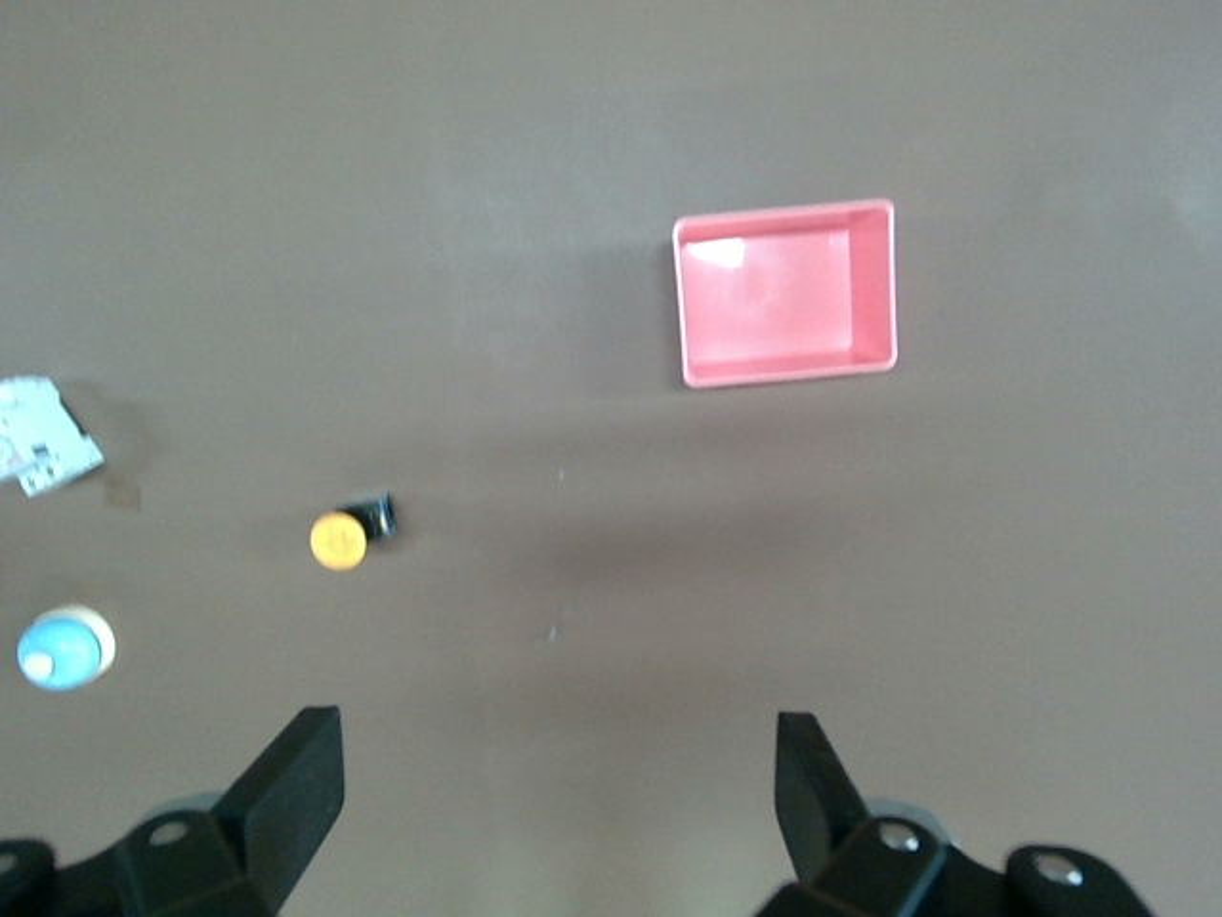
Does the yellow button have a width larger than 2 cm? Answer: Yes.
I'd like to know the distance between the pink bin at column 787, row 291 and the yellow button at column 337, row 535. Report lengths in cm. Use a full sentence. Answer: From the pink bin at column 787, row 291 to the yellow button at column 337, row 535 it is 37.0 cm.
